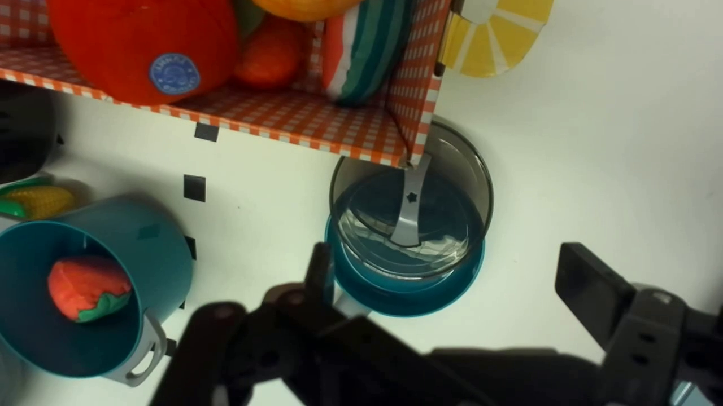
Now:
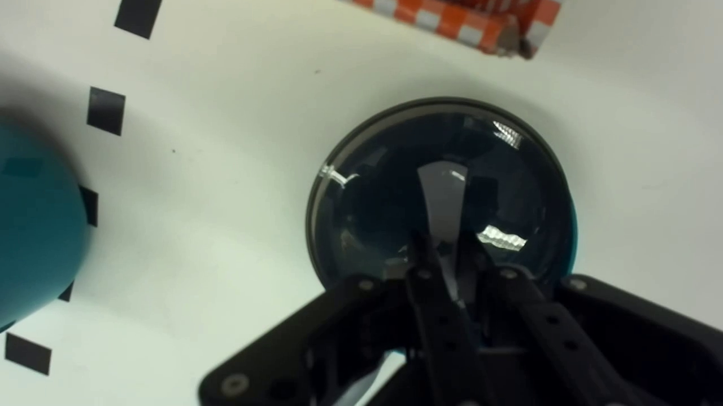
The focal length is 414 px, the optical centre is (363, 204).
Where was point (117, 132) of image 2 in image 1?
[203, 200]
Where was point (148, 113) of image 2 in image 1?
[220, 186]
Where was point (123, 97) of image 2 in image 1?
[204, 178]
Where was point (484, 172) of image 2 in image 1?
[427, 203]
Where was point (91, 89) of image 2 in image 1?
[184, 175]
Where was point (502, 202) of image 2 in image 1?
[441, 220]
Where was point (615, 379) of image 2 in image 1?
on the gripper
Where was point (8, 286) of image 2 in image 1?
[162, 301]
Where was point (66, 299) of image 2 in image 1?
[183, 307]
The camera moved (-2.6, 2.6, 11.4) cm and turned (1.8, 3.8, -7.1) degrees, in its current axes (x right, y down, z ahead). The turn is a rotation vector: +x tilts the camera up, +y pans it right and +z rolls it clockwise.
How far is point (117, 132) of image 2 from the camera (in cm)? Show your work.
Same point in image 1: (203, 200)
Lens distortion: small
Without the rotation = (203, 200) rotated by (-1.8, -3.8, 7.1) degrees = (172, 191)
Shift in y = 191 − 132 = 59 px
Pixels from centre = 191 − 204 = -13 px
Depth = (focal length × move down − pixels from centre × move ahead) ÷ shift = (414 × 2.6 − (-13) × 11.4) ÷ 59 = (1076.4 − (-148.2)) ÷ 59 = 1224.6 ÷ 59 = 20.8 cm
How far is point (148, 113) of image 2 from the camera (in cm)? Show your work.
Same point in image 1: (220, 186)
Lens distortion: small
Without the rotation = (220, 186) rotated by (-1.8, -3.8, 7.1) degrees = (191, 179)
Shift in y = 179 − 113 = 66 px
Pixels from centre = 179 − 204 = -25 px
Depth = (focal length × move down − pixels from centre × move ahead) ÷ shift = (414 × 2.6 − (-25) × 11.4) ÷ 66 = (1076.4 − (-285)) ÷ 66 = 1361.4 ÷ 66 = 20.6 cm
